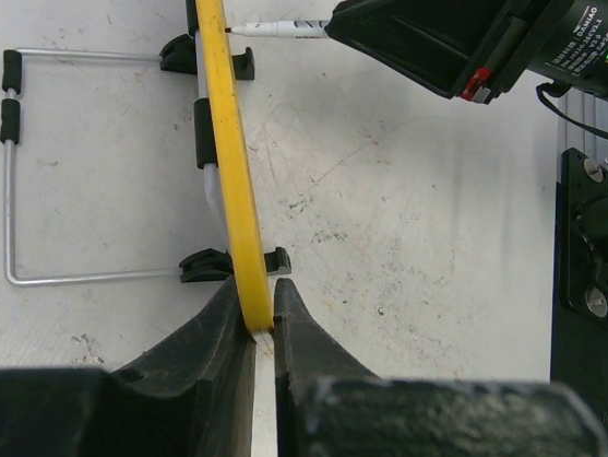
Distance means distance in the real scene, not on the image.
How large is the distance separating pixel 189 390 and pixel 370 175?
35.2 cm

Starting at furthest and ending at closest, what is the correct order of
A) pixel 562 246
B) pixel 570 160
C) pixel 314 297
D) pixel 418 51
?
pixel 570 160
pixel 562 246
pixel 314 297
pixel 418 51

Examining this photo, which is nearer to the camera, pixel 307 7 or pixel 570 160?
pixel 307 7

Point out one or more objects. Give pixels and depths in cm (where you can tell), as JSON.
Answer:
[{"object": "marker", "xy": [283, 28], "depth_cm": 28.1}, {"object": "wire stand", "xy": [10, 184]}]

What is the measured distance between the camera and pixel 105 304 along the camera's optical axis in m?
0.271

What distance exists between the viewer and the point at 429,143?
449 mm

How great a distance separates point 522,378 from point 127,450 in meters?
0.422

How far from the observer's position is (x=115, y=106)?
1.039ft

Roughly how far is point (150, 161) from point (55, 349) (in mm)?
133

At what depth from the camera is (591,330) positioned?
0.457 metres

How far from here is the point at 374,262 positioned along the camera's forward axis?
1.220 feet

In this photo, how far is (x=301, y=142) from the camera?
380 millimetres

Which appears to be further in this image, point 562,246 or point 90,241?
point 562,246

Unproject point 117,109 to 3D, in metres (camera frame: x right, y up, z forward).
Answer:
(-0.128, 0.081, 0.316)

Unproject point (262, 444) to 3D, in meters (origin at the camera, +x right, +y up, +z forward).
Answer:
(-0.025, -0.132, 0.286)

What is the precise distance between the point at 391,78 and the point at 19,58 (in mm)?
314

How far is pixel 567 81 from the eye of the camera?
0.873ft

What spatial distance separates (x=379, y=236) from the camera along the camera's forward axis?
0.383 meters
